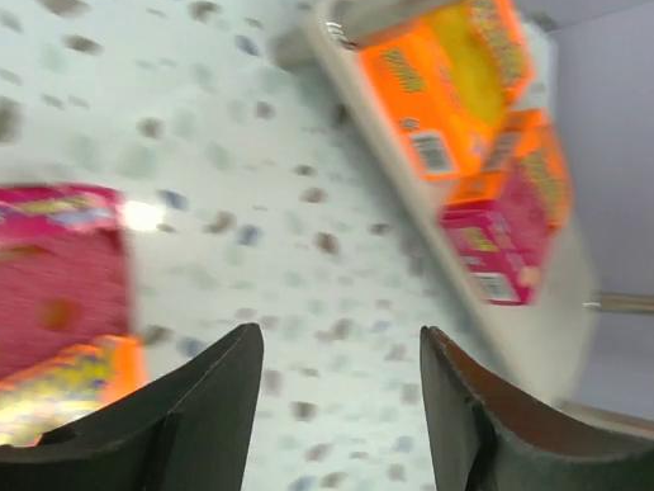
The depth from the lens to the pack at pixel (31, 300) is 21.0 cm.
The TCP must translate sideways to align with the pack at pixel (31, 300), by 13.5 cm left.
